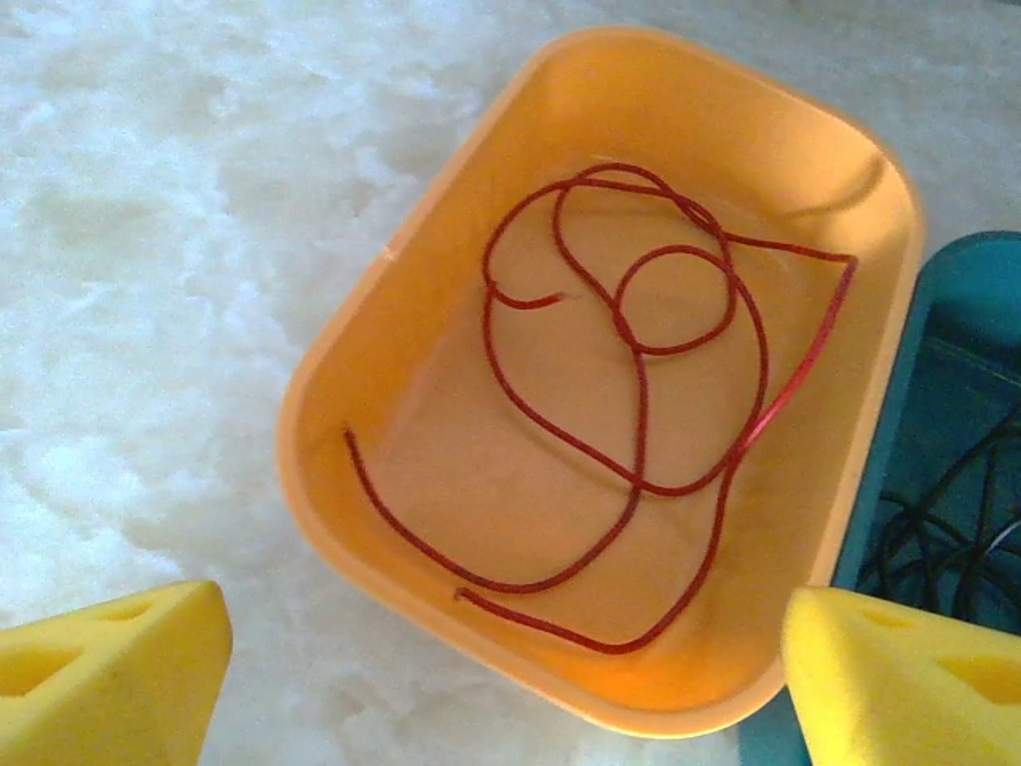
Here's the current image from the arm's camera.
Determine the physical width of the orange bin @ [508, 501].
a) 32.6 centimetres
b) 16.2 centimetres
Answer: b) 16.2 centimetres
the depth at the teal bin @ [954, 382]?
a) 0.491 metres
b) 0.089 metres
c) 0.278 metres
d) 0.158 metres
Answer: c) 0.278 metres
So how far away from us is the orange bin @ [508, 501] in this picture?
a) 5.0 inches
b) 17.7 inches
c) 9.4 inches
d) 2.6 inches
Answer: c) 9.4 inches
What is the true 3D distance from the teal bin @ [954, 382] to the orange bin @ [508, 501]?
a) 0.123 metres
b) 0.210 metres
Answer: b) 0.210 metres
